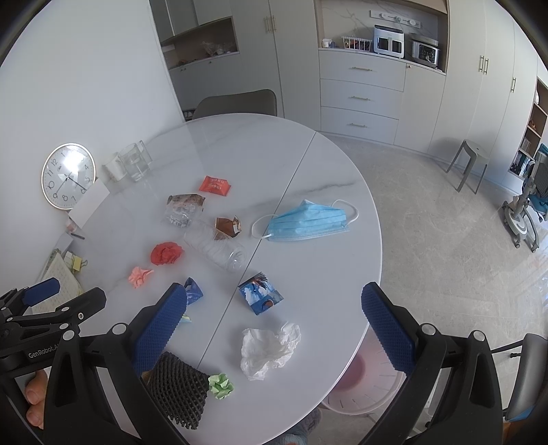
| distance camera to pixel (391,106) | 1.519 m |
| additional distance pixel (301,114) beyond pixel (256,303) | 1.681 m |
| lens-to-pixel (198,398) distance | 0.230 m |
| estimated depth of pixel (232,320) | 0.335 m |
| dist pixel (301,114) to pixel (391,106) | 0.947 m |
